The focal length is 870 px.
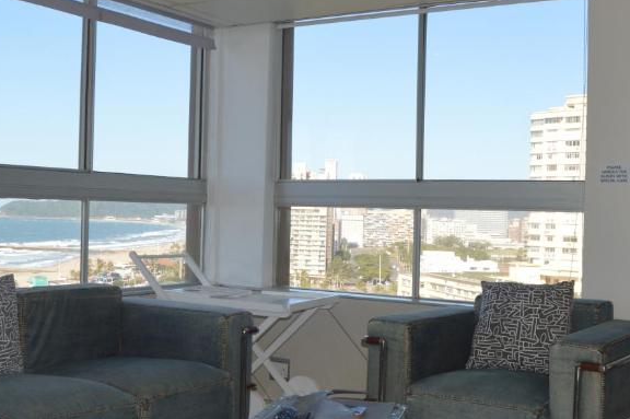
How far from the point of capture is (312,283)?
618 centimetres

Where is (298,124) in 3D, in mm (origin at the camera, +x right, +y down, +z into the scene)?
(-124, -615, 6255)

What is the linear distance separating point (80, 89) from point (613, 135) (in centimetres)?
318

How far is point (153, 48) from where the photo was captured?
5.95 meters

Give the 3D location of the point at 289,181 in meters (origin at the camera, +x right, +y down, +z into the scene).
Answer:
(-0.19, -0.20, 6.21)

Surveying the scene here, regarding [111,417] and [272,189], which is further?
[272,189]

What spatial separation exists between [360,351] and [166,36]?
2.50 meters

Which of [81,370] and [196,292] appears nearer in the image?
[81,370]

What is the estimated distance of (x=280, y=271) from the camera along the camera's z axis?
6.30 metres

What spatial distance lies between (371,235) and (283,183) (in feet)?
2.52

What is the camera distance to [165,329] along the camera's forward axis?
430cm

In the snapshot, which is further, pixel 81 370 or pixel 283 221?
pixel 283 221

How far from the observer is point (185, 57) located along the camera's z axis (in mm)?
6281

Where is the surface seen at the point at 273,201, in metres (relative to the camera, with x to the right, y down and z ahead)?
(-0.30, -0.05, 6.23)

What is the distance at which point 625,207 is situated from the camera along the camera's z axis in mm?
4781

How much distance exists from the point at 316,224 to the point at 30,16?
7.78 ft

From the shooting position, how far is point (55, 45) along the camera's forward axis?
17.2 feet

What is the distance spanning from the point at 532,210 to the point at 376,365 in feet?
5.62

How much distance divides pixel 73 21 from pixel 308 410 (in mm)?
3213

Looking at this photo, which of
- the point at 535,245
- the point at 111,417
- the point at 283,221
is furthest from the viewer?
the point at 283,221

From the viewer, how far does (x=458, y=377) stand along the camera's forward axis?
4047 mm

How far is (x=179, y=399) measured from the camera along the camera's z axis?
376 centimetres

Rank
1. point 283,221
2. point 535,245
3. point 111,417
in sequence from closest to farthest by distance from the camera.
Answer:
1. point 111,417
2. point 535,245
3. point 283,221
